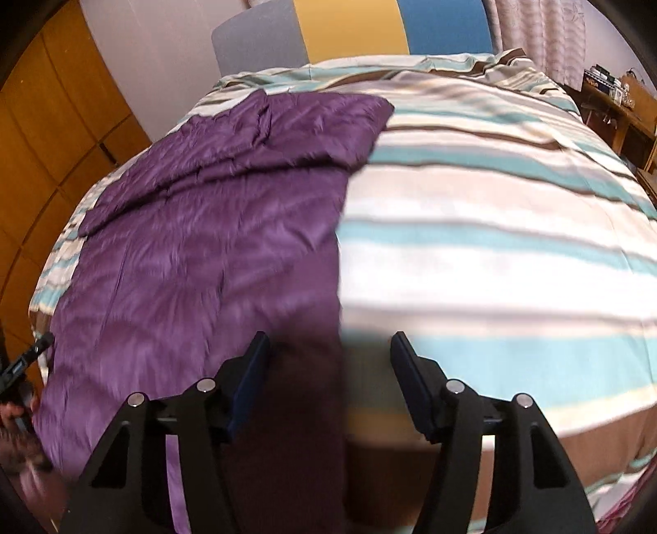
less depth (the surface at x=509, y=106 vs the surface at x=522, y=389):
the surface at x=522, y=389
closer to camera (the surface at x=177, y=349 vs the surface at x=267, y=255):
the surface at x=177, y=349
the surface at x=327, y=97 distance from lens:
11.3 inches
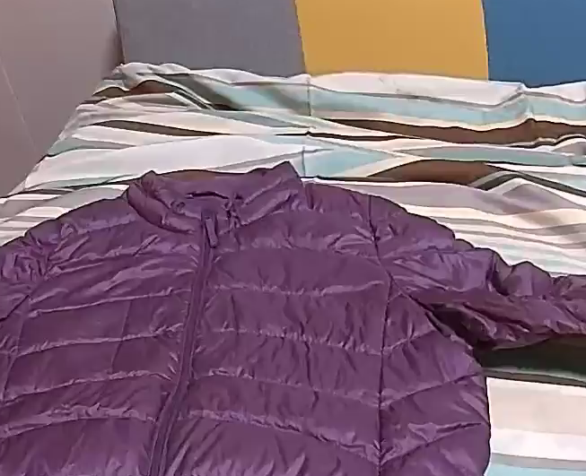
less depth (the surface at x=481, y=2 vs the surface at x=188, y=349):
the surface at x=188, y=349
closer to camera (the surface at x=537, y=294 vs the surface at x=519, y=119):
the surface at x=537, y=294
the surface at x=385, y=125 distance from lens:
40.7 inches
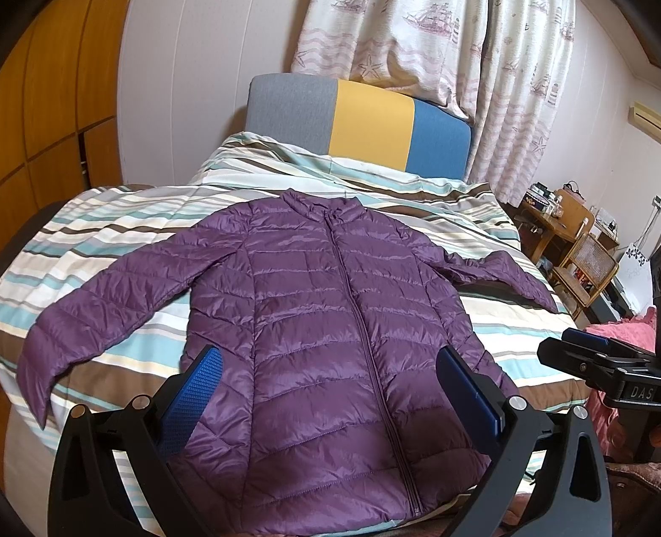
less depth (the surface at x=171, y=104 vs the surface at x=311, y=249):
the surface at x=311, y=249
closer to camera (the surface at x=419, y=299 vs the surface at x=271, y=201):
the surface at x=419, y=299
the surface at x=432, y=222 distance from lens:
27.1 inches
